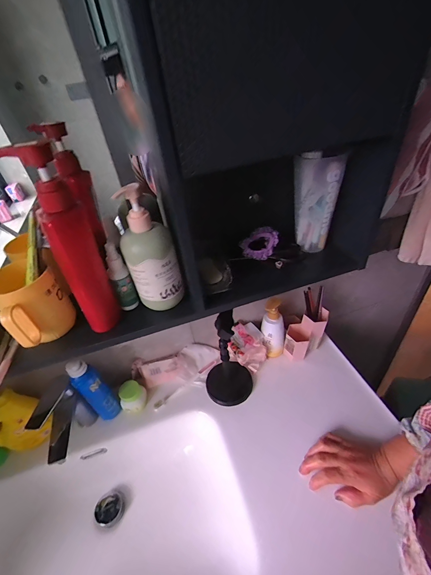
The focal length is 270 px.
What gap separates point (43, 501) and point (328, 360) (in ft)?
2.35

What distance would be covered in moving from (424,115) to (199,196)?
16.19 inches

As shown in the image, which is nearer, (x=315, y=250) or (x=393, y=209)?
(x=315, y=250)

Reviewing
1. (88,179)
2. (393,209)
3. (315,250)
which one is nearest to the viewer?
(88,179)

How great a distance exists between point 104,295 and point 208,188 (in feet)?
0.86

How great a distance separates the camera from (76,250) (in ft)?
1.17

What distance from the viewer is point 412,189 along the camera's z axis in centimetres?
60.9

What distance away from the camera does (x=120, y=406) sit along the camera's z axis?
2.112 ft

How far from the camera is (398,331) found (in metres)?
1.09

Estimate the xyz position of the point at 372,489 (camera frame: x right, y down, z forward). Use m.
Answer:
(0.263, 0.338, 0.460)

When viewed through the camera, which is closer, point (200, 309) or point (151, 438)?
point (200, 309)

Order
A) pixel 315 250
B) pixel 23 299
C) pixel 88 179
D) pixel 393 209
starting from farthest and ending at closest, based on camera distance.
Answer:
pixel 393 209 > pixel 315 250 > pixel 88 179 > pixel 23 299

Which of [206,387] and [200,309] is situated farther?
[206,387]

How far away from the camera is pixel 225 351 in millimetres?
592

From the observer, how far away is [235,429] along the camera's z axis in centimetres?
62.7

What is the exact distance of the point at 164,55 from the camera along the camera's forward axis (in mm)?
244

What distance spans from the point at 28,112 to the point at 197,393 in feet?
7.93

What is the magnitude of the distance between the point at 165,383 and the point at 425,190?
2.473ft

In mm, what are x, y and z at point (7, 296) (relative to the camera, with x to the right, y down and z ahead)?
(-272, 12, 360)

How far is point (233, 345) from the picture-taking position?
0.66 metres

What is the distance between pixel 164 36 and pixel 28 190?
84.29 inches

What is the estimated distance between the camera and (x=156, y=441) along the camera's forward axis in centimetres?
66.1

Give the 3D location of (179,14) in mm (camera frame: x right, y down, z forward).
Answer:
(-30, -229, 231)
